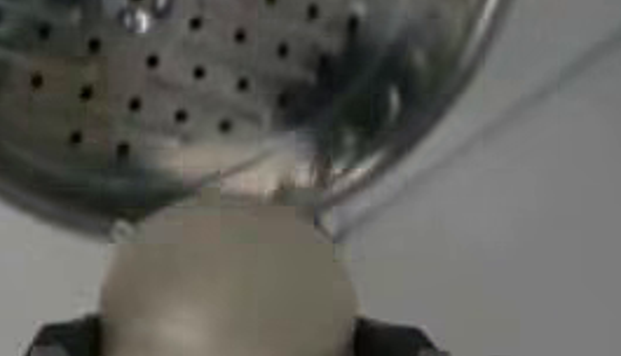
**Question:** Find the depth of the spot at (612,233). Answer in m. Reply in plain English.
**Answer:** The distance from the camera to the spot at (612,233) is 0.730 m.

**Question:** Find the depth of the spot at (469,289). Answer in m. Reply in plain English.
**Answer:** The distance from the camera to the spot at (469,289) is 0.684 m.

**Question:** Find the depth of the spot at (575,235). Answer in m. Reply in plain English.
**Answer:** The distance from the camera to the spot at (575,235) is 0.713 m.

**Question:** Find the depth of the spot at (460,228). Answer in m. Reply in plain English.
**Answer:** The distance from the camera to the spot at (460,228) is 0.653 m.

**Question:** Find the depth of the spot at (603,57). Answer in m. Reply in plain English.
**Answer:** The distance from the camera to the spot at (603,57) is 0.662 m.

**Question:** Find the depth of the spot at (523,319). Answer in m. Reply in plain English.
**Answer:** The distance from the camera to the spot at (523,319) is 0.721 m.

